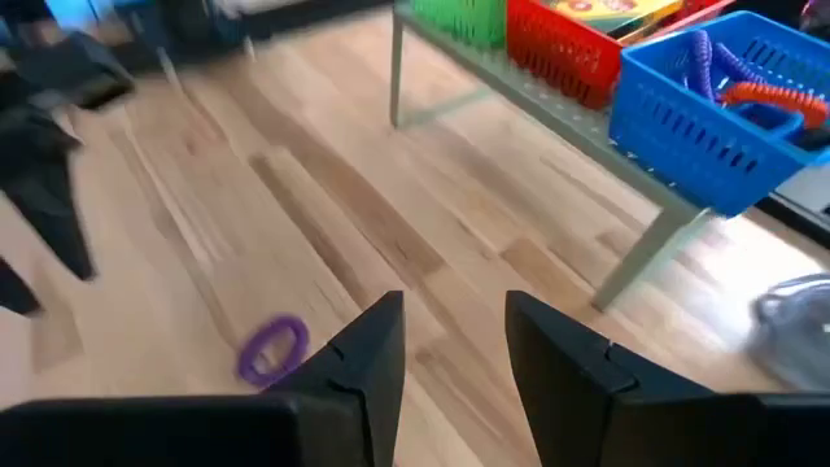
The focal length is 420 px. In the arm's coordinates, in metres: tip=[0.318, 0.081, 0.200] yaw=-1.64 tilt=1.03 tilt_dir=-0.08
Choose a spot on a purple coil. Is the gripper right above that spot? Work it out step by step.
Purple coil: at (730, 64)
Spot straight below the gripper: (434, 460)
Error right in the picture ≈ 0.196 m
Error up in the picture ≈ 0.206 m
Picture right, in the arm's axes = (cos(yaw), sin(yaw)) = (cos(-1.64), sin(-1.64)) = (-0.069, -0.998)
Picture up, in the arm's axes = (-sin(yaw), cos(yaw)) = (0.998, -0.069)
Move = error right · picture right + error up · picture up = 0.196 · (-0.069, -0.998) + 0.206 · (0.998, -0.069) = (0.192, -0.210) m
Goal = tip + move = (0.318, 0.081) + (0.192, -0.210) = (0.510, -0.129) m
Length of the move = √(0.192² + (-0.210)²) = 0.285 m
Lined up (within 0.02 m)? 0.285 ≥ 0.02, so no
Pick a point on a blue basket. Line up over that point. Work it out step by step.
Blue basket: at (728, 160)
Spot straight below the gripper: (434, 460)
Error right in the picture ≈ 0.150 m
Error up in the picture ≈ 0.110 m
Picture right, in the arm's axes = (cos(yaw), sin(yaw)) = (cos(-1.64), sin(-1.64)) = (-0.069, -0.998)
Picture up, in the arm's axes = (-sin(yaw), cos(yaw)) = (0.998, -0.069)
Move = error right · picture right + error up · picture up = 0.150 · (-0.069, -0.998) + 0.110 · (0.998, -0.069) = (0.099, -0.157) m
Goal = tip + move = (0.318, 0.081) + (0.099, -0.157) = (0.417, -0.076) m
Length of the move = √(0.099² + (-0.157)²) = 0.186 m
Lined up before the move (within 0.02 m)? 0.186 ≥ 0.02, so no
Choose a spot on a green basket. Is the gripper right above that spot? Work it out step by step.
Green basket: at (471, 18)
Spot straight below the gripper: (434, 460)
Error right in the picture ≈ 0.030 m
Error up in the picture ≈ 0.293 m
Picture right, in the arm's axes = (cos(yaw), sin(yaw)) = (cos(-1.64), sin(-1.64)) = (-0.069, -0.998)
Picture up, in the arm's axes = (-sin(yaw), cos(yaw)) = (0.998, -0.069)
Move = error right · picture right + error up · picture up = 0.030 · (-0.069, -0.998) + 0.293 · (0.998, -0.069) = (0.290, -0.050) m
Goal = tip + move = (0.318, 0.081) + (0.290, -0.050) = (0.608, 0.031) m
Length of the move = √(0.290² + (-0.050)²) = 0.294 m
Lined up (within 0.02 m)? 0.294 ≥ 0.02, so no
